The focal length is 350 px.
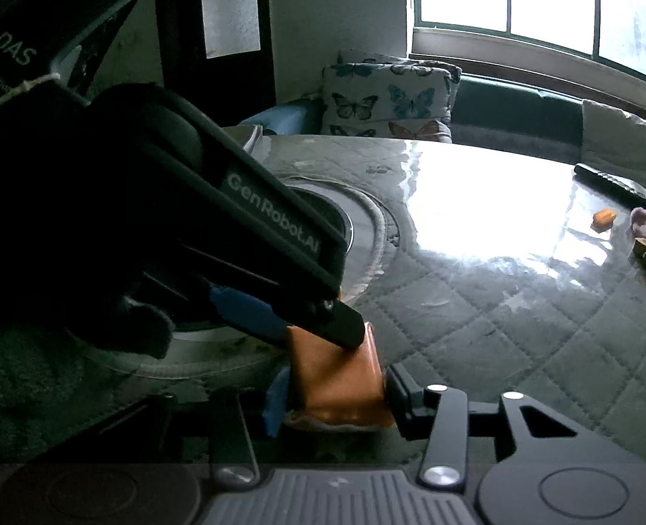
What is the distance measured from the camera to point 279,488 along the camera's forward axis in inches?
1.96

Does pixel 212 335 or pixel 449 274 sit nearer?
pixel 212 335

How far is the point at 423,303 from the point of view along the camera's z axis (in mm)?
221

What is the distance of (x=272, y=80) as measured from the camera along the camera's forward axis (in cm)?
186.4

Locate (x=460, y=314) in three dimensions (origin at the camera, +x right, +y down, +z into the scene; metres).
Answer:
(0.088, 0.032, 0.210)

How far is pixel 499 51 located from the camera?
181.8 centimetres

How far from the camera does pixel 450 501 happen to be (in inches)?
1.72

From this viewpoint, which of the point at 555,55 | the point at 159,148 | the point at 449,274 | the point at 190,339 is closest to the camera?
the point at 159,148

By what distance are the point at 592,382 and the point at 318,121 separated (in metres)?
1.595

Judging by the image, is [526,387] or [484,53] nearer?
[526,387]

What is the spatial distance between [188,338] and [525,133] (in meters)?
1.815

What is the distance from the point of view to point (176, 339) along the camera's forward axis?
20.8cm

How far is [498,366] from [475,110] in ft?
5.599

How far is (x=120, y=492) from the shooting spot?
1.72 inches

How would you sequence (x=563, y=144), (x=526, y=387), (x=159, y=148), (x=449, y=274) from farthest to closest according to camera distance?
(x=563, y=144)
(x=449, y=274)
(x=526, y=387)
(x=159, y=148)

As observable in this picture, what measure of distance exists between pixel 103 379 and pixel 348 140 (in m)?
0.482

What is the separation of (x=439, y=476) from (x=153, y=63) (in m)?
2.665

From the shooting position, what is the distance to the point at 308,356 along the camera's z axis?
0.140 m

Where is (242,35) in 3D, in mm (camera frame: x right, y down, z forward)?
(-569, -1588, 2040)

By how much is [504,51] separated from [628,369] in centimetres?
243.7

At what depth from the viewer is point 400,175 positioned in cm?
40.5

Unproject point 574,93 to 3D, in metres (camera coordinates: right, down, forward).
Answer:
(1.515, -1.085, 1.568)
